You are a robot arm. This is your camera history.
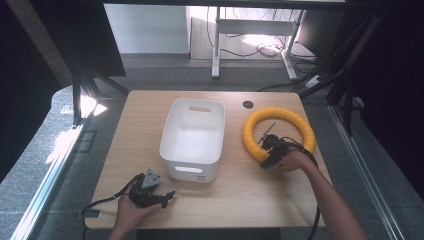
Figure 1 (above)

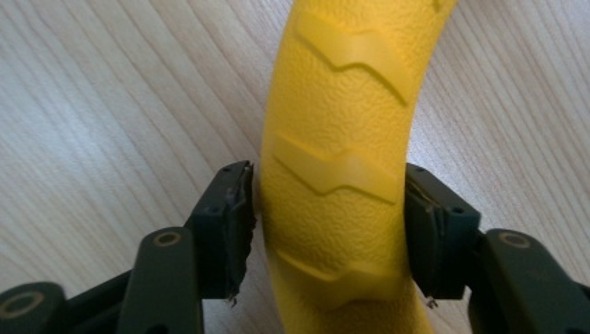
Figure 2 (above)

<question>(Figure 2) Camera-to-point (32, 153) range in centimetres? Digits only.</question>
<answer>11.0</answer>
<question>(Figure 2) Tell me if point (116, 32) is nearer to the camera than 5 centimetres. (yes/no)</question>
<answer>No.</answer>
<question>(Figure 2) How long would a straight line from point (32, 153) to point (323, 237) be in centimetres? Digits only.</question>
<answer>11.4</answer>
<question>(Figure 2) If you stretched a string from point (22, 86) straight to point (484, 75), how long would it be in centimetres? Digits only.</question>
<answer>16.5</answer>
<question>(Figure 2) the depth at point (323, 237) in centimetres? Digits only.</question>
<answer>6.2</answer>
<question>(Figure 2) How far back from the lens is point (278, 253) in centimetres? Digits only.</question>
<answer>6.8</answer>
